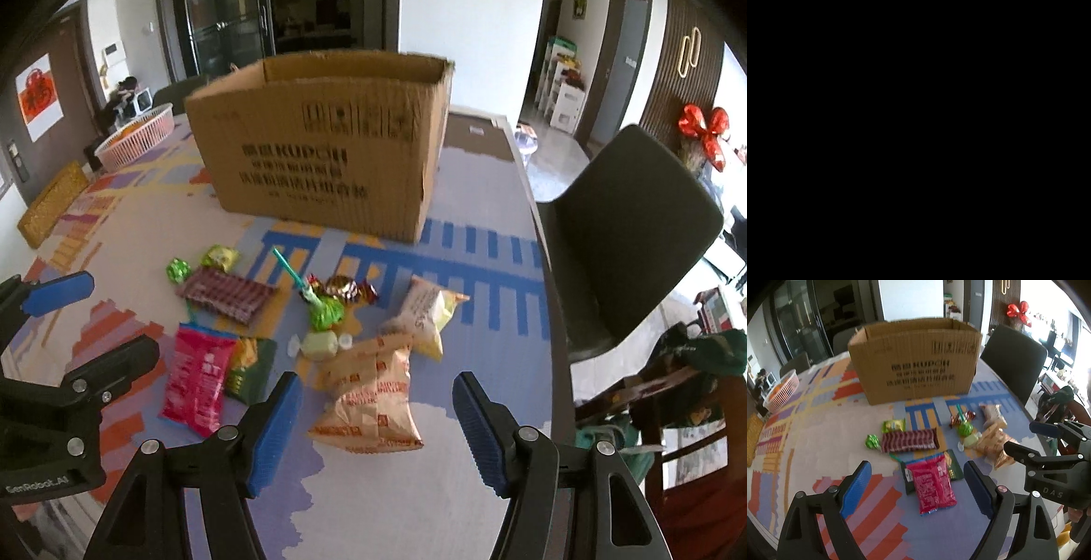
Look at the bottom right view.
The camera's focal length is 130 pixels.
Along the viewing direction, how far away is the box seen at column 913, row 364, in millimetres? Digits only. 208
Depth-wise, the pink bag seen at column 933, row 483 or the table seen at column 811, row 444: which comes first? pink bag
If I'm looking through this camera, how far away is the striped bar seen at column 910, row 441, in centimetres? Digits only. 21.3
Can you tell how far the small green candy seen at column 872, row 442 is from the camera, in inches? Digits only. 8.2
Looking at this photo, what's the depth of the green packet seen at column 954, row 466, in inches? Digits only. 7.5
